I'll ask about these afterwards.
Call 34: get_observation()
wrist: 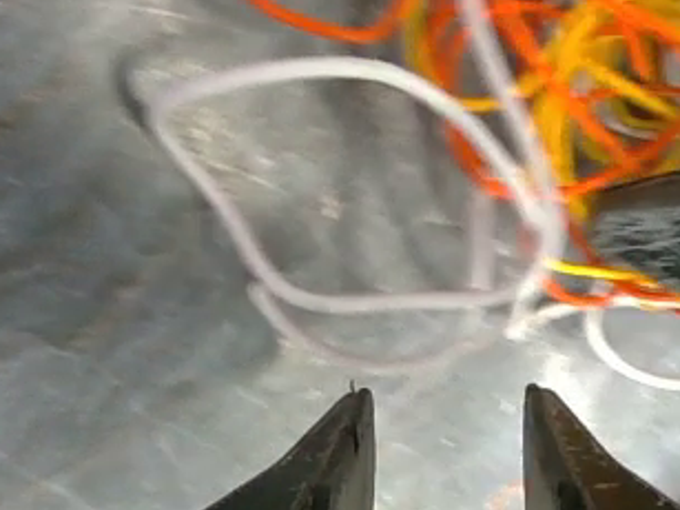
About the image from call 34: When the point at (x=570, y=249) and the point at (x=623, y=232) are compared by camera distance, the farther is the point at (x=570, y=249).
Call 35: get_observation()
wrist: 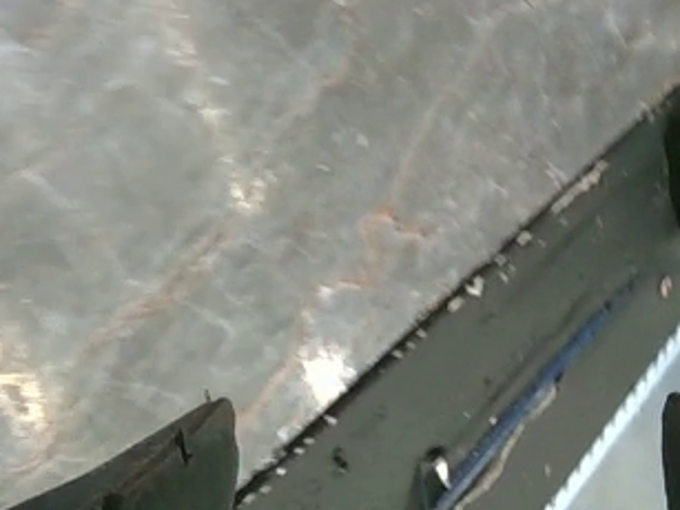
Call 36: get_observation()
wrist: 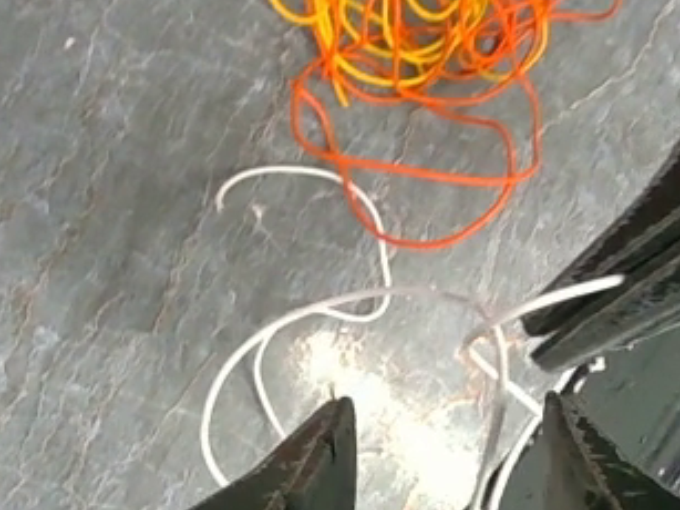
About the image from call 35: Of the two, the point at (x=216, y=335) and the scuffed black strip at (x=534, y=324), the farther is the scuffed black strip at (x=534, y=324).
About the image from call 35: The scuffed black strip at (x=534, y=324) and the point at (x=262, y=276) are 13 cm apart.
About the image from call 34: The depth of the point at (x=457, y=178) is 17 cm.
